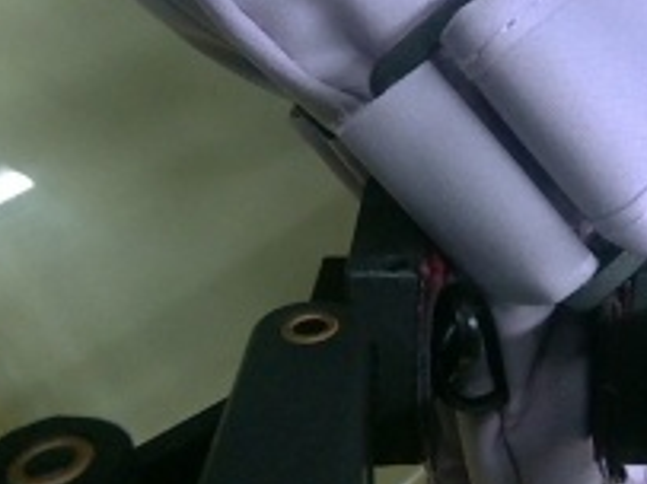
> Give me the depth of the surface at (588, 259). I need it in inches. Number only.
3.0
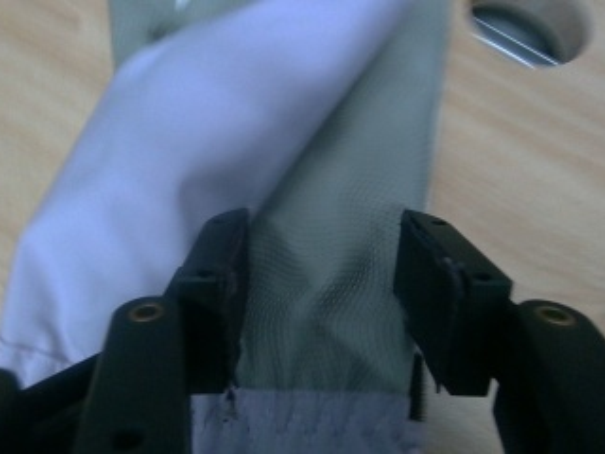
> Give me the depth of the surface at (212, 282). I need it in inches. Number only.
2.6
